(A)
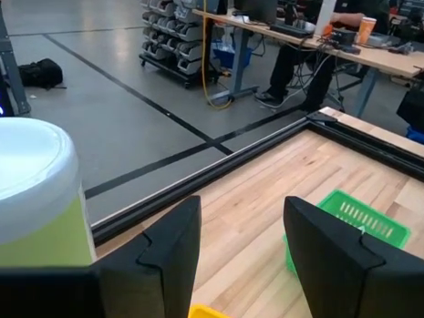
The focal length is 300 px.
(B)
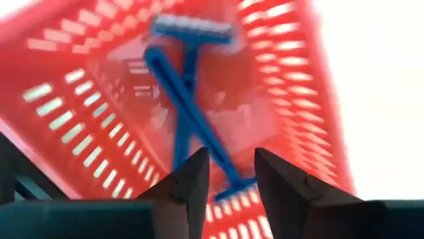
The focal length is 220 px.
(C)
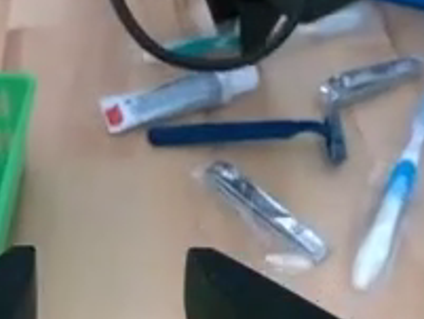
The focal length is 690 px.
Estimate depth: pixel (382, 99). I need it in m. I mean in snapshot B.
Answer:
0.16
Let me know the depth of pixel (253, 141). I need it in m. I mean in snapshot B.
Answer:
0.16
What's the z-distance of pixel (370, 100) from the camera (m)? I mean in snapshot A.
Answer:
3.14
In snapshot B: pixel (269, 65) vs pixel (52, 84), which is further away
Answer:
pixel (269, 65)
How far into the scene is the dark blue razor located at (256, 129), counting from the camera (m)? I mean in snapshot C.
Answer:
0.43
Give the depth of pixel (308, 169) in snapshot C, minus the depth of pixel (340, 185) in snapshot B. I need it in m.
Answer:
0.30
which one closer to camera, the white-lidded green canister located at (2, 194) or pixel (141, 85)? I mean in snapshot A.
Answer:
white-lidded green canister located at (2, 194)
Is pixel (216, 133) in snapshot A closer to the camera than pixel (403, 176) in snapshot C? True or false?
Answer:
False.
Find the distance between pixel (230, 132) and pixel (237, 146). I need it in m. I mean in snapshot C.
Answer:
0.01
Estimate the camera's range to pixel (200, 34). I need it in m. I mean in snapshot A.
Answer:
2.93
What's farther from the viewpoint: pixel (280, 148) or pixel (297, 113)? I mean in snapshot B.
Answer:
pixel (280, 148)
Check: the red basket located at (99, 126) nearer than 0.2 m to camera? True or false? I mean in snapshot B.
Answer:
True.
